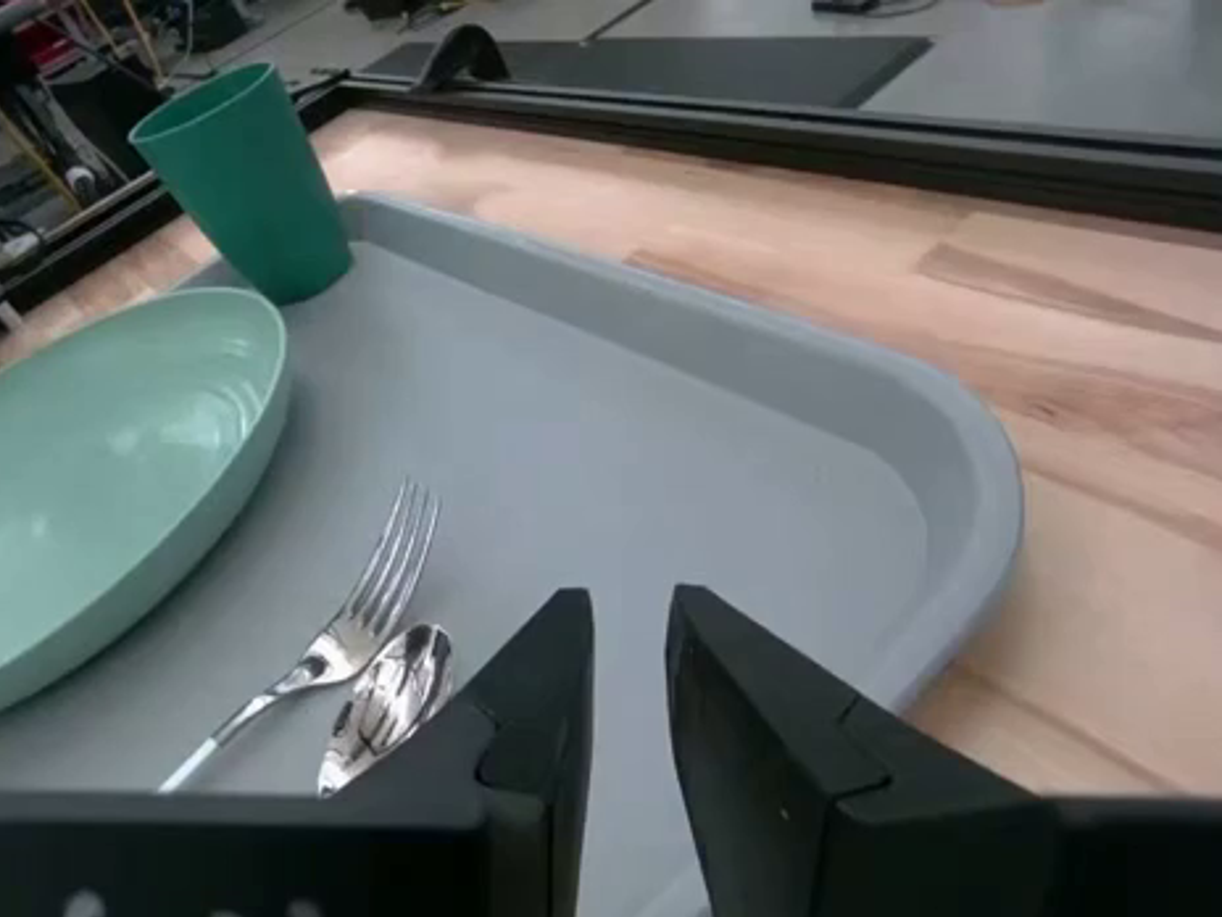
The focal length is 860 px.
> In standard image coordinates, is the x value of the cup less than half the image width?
yes
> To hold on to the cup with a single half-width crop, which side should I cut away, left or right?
right
